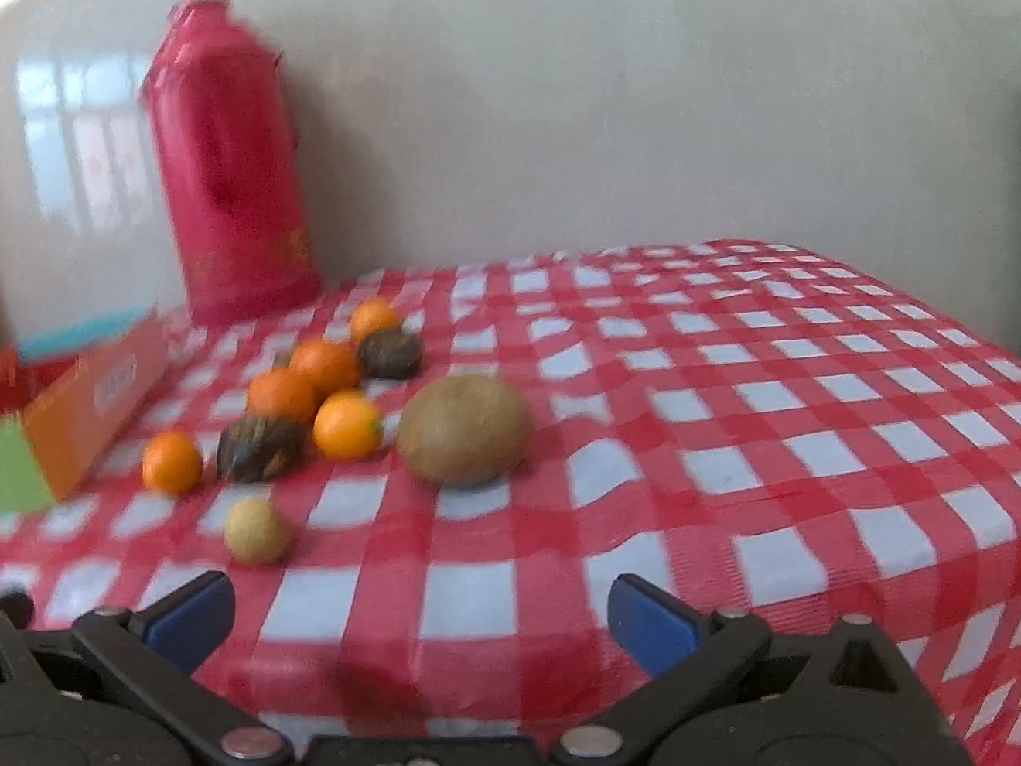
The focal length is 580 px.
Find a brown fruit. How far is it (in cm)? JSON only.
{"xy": [466, 428], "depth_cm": 22.6}
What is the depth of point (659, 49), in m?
0.515
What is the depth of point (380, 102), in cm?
57.5
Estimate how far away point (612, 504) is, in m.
0.208
